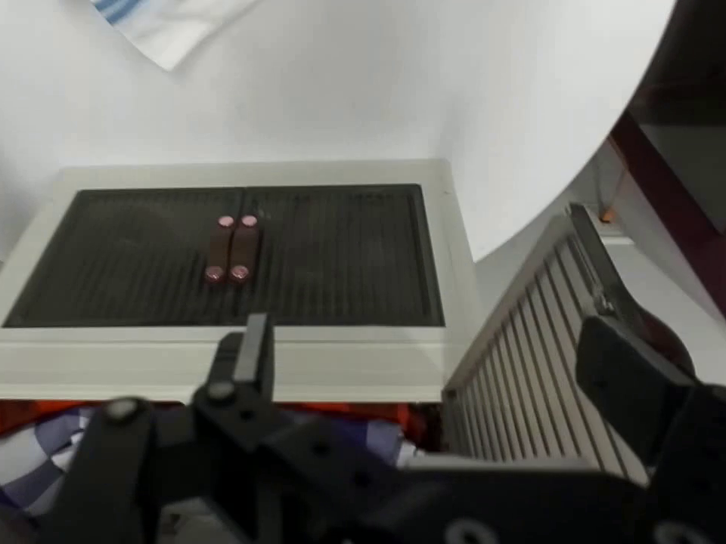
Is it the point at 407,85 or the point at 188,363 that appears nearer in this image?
the point at 188,363

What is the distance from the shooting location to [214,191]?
2.003 feet

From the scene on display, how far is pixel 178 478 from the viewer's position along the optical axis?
10.9 centimetres

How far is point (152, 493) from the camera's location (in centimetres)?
9.4

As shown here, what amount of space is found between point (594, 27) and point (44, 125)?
579mm

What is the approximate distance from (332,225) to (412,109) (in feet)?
0.50

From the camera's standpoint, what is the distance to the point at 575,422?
0.29 meters

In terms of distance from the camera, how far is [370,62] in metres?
0.56

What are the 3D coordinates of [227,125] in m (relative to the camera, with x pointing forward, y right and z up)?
(0.607, -0.151, 0.163)

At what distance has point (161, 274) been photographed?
1.701 feet

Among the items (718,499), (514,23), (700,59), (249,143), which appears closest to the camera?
(718,499)

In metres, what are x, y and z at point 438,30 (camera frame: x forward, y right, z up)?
(0.534, 0.070, 0.229)

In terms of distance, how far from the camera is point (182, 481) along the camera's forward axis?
0.11 m

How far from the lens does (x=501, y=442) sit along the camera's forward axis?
0.36 m

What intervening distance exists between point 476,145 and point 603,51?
148 mm

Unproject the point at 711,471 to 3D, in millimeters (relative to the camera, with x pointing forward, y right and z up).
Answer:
(92, 55, -32)

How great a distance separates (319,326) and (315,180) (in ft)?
0.69

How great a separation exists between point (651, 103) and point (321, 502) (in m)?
1.62

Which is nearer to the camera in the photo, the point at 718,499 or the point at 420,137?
the point at 718,499

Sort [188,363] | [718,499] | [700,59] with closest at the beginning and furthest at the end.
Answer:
[718,499] < [188,363] < [700,59]

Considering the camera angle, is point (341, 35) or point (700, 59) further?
point (700, 59)

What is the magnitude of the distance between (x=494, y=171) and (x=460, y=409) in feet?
1.10

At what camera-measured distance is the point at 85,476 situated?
0.09 meters
